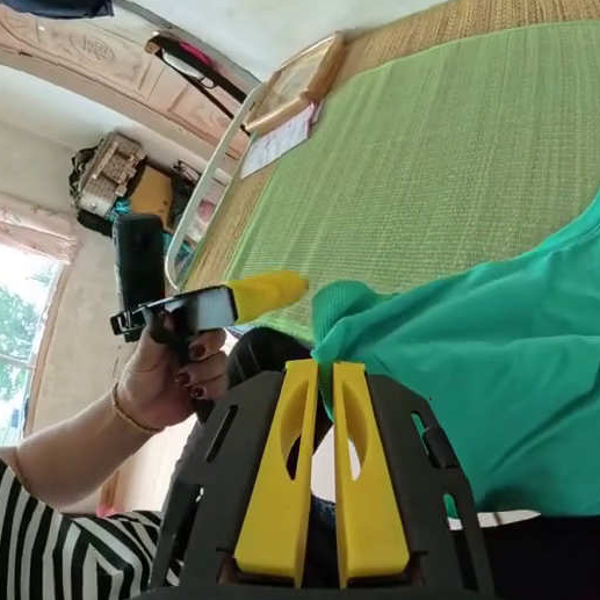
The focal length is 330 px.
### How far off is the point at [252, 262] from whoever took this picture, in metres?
0.88 m

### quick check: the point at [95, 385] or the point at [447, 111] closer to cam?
the point at [447, 111]

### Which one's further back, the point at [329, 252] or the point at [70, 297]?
the point at [70, 297]

